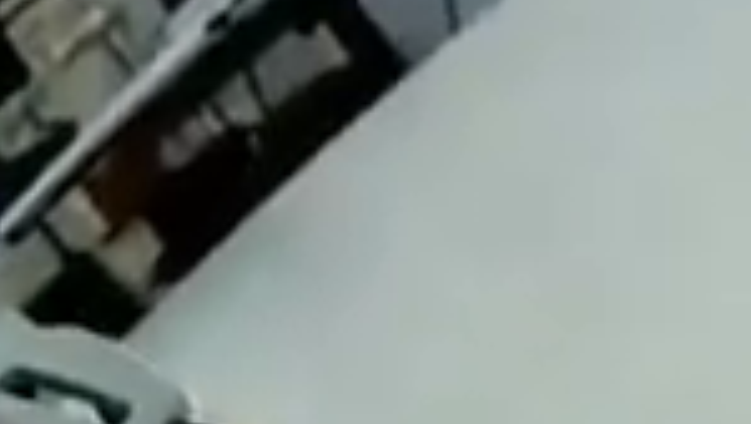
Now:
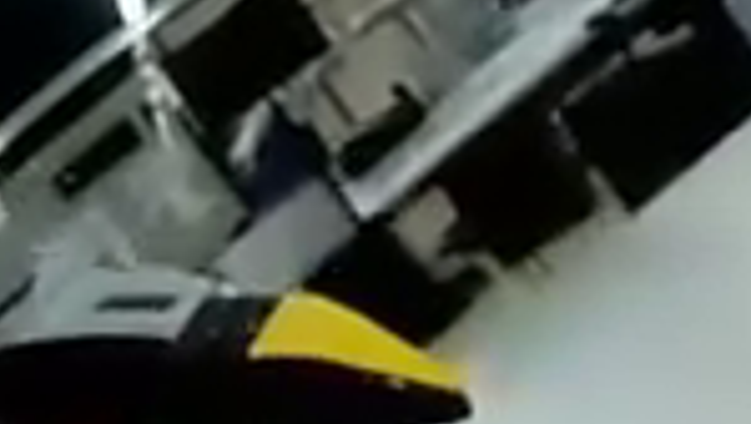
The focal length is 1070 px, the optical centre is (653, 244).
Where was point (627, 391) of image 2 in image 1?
[218, 376]
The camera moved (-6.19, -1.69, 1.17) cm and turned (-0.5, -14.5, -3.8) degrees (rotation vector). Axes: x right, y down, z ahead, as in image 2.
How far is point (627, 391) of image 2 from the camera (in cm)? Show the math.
Same point in image 1: (218, 376)
Lens distortion: too large to triangulate
Depth: about 42.9 cm
